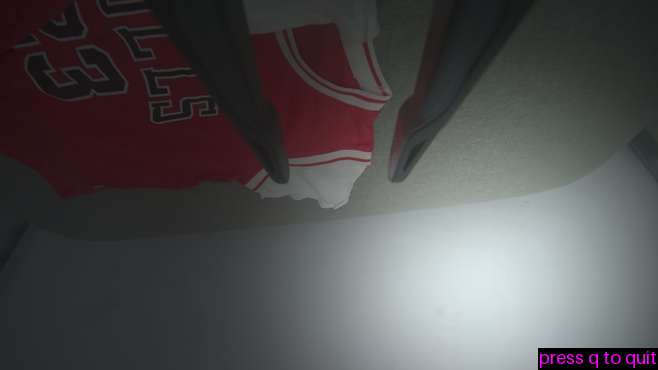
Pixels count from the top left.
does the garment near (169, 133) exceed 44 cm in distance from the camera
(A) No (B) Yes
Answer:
(A) No
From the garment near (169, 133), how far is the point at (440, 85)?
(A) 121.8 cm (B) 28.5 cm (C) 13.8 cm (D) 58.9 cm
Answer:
(B) 28.5 cm
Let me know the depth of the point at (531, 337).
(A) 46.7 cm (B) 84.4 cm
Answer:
(A) 46.7 cm
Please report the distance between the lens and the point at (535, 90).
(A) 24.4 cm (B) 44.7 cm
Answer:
(A) 24.4 cm
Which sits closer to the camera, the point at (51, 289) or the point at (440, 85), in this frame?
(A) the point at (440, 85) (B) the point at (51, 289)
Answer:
(A) the point at (440, 85)
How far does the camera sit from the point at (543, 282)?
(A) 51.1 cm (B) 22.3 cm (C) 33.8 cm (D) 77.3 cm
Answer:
(A) 51.1 cm
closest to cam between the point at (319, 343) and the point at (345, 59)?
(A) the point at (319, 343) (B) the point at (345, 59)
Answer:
(B) the point at (345, 59)
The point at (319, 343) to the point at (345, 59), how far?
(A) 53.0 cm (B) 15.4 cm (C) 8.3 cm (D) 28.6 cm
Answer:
(A) 53.0 cm
